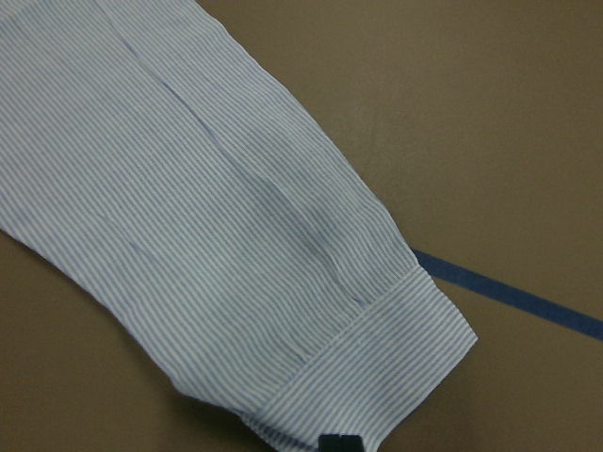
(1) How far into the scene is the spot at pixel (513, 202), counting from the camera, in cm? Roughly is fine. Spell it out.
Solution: Twenty-three centimetres.
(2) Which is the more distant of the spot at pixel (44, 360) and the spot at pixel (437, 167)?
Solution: The spot at pixel (437, 167).
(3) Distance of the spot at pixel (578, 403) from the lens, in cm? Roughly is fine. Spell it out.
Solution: Twenty centimetres.
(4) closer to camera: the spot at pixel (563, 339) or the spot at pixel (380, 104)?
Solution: The spot at pixel (563, 339).
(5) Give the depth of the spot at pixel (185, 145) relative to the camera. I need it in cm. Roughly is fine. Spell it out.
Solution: Twenty-two centimetres.
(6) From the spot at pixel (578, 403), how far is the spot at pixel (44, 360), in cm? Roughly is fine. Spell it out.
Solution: Twenty-three centimetres.
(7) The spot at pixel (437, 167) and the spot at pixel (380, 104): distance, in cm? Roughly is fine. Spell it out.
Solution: Five centimetres.
